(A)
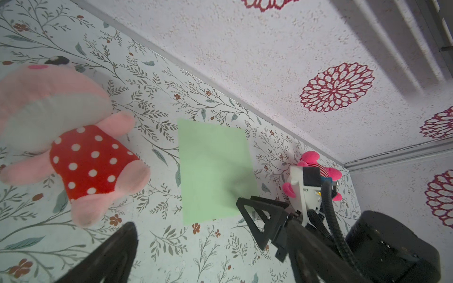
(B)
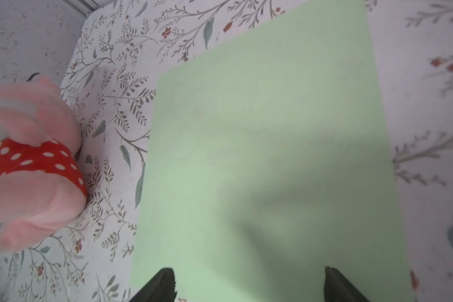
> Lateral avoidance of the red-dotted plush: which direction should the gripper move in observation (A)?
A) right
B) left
A)
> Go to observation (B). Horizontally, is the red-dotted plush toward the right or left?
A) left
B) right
A)
